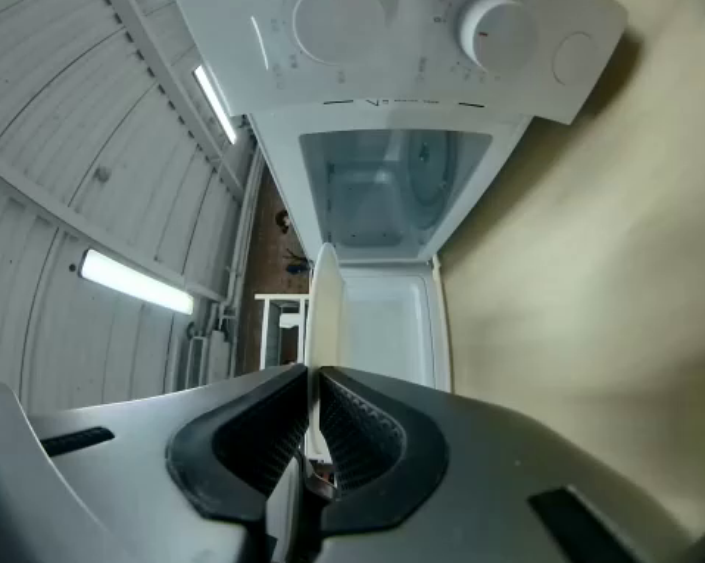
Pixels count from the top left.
(1) Give me the range from the camera to pixel [311, 325]. Answer in m. Roughly is fine.
Solution: 0.1 m or so.
(2) Give me the range from the camera to pixel [164, 224]. Answer in m. Roughly is fine.
Solution: 2.0 m or so.
(3) Give me the range from the camera to pixel [214, 303]. Answer in m. Roughly is fine.
Solution: 2.7 m or so.
(4) Give me the range from the camera to pixel [144, 382]. Answer in m. Roughly is fine.
Solution: 1.7 m or so.
